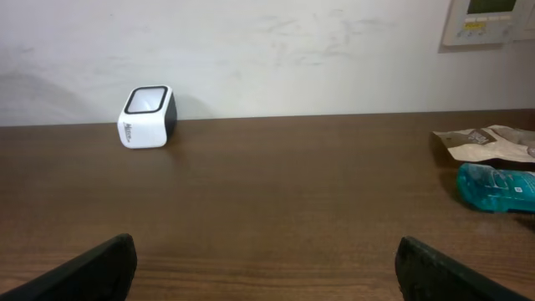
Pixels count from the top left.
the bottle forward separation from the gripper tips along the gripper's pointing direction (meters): 0.201
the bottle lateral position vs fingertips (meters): right: 0.274
